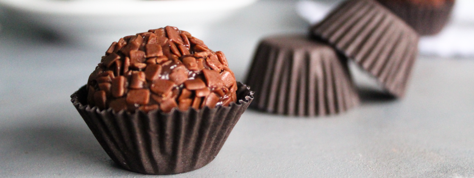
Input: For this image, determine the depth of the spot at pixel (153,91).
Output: 12.0 centimetres
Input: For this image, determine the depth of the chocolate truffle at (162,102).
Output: 12.0 centimetres
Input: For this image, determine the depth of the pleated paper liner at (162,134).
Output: 12.3 centimetres
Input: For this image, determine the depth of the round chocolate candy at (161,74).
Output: 12.2 centimetres
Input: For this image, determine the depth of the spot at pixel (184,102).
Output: 12.1 centimetres
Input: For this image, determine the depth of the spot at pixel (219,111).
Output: 12.3 centimetres
